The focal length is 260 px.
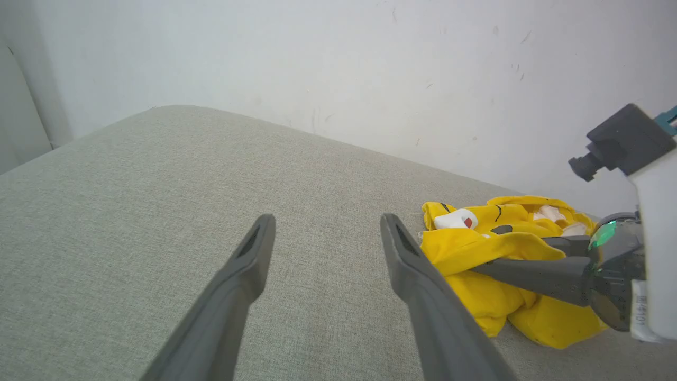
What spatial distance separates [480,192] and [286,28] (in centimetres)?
49.7

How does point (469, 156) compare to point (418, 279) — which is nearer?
point (418, 279)

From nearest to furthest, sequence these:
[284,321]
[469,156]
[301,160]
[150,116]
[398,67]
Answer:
[284,321]
[301,160]
[150,116]
[398,67]
[469,156]

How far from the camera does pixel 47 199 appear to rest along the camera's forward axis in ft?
0.78

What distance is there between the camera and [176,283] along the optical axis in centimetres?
19.6

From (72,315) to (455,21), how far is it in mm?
669

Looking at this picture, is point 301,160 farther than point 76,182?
Yes

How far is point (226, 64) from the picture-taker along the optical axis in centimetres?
60.3

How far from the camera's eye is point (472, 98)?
571 millimetres

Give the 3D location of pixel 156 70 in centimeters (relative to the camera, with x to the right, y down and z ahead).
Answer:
(-44.3, -28.2, 63.3)

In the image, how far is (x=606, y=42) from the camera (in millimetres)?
479

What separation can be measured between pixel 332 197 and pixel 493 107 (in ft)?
1.58

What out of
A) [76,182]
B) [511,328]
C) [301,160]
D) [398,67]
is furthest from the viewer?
[398,67]

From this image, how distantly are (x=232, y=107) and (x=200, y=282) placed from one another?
1.818 feet

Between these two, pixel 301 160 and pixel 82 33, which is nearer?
pixel 301 160

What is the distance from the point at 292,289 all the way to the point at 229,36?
1.910 ft

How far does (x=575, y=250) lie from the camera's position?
0.19 m

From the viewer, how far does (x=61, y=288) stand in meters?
0.18

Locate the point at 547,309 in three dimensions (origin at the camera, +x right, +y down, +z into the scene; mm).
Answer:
(156, 92, 187)

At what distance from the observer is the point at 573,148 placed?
0.60m

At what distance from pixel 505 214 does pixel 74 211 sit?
0.42 metres

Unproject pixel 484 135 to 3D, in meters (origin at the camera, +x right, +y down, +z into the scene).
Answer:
(0.350, -0.117, 0.611)

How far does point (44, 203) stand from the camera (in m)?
0.23
